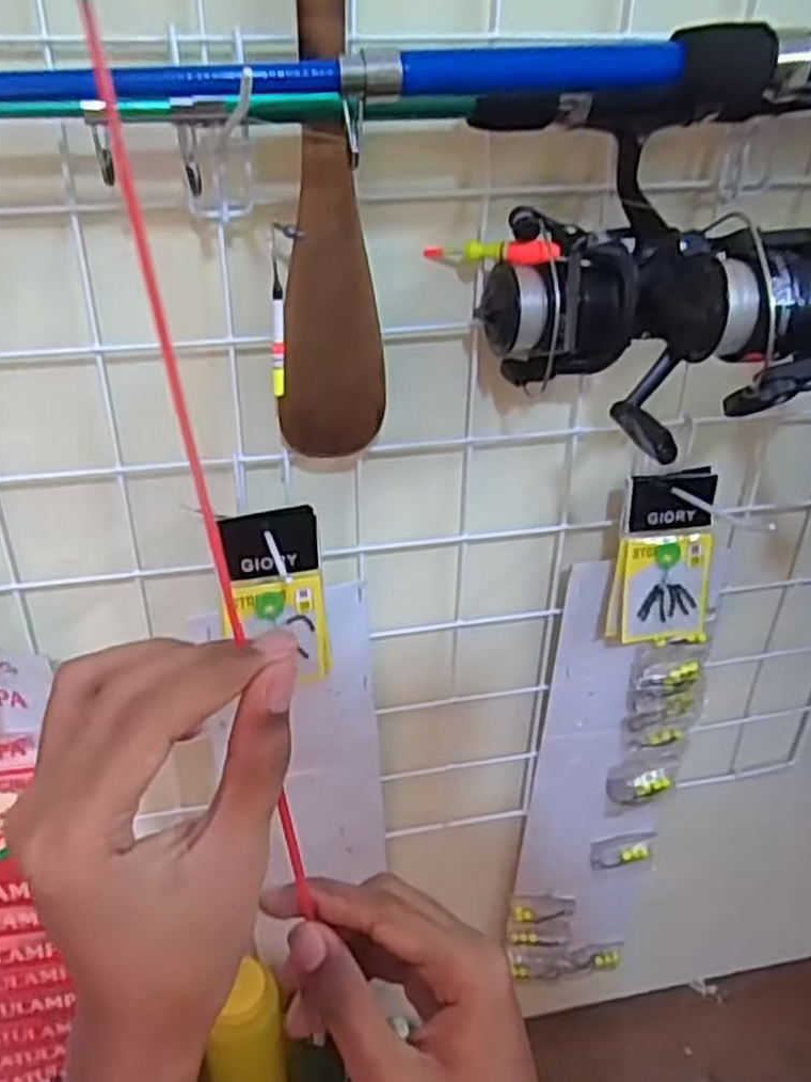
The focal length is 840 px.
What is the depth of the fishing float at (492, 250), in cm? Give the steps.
Edges: (423, 257), (560, 250)
True span ≈ 6.1 cm
Span in pixels = √((560 - 423)² + (257 - 250)²) = 137 px
Distance from the camera = focal length × true span / span in pixels = 840 × 6.1 / 137 = 37.4 cm
